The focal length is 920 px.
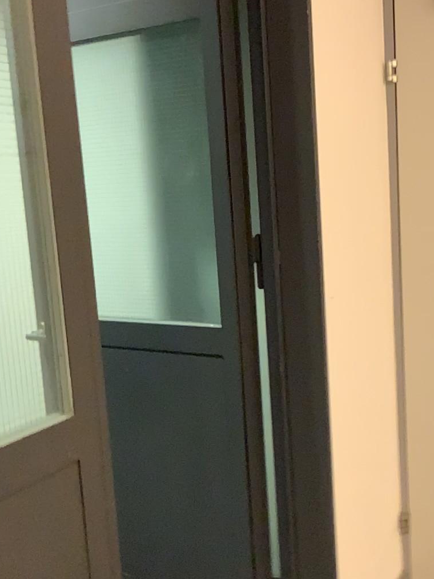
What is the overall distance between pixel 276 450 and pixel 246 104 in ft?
3.02

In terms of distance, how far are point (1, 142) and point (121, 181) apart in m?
1.23

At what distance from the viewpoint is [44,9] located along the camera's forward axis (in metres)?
1.55

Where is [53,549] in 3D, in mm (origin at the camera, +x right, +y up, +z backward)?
(-279, -443, -1565)

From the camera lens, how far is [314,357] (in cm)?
243

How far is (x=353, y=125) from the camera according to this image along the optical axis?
2.70 meters

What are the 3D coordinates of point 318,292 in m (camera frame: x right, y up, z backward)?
(0.27, -0.01, -2.42)

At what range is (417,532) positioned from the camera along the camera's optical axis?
10.0ft

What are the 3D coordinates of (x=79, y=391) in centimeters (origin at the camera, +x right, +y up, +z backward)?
(-24, -18, -163)

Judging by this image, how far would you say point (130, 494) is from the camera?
110 inches

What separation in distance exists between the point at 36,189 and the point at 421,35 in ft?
5.61

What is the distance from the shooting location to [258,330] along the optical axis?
8.10ft

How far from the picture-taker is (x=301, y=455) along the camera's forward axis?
245 centimetres

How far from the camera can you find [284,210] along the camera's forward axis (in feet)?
7.82

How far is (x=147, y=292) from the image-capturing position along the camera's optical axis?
2.68 m
